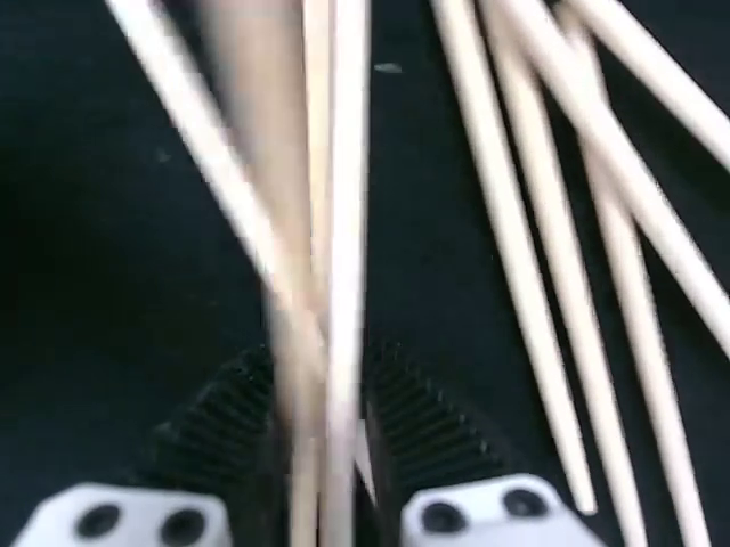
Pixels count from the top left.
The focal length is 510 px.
Along the camera's viewing axis, the point at [112, 99] is 4 inches out.
The point at [691, 385] and the point at [403, 193] sit about 3 inches from each other.
From the point at [169, 457] to the point at [495, 509] it is 2 inches.
Along the camera's viewing axis, the point at [691, 385] is 5 inches out.
Depth-wise, of the point at [169, 457] and the point at [403, 193], the nearer is the point at [169, 457].
